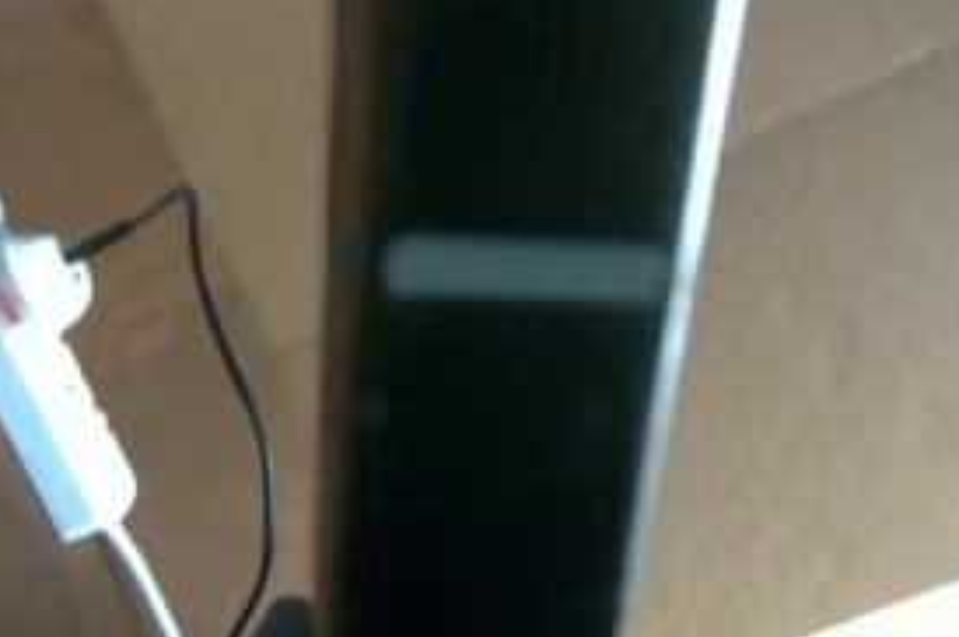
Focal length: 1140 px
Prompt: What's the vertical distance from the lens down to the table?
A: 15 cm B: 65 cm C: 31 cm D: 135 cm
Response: C

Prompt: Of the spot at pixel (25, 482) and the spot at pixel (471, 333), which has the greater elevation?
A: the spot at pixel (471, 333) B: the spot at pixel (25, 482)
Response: A

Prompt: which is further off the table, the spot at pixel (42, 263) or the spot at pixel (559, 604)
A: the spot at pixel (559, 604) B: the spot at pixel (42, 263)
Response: A

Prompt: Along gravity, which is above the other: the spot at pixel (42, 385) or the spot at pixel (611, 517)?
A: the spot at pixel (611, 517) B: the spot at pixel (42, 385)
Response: A

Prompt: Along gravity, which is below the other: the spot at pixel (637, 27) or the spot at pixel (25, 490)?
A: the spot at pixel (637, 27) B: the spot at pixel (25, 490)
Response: B

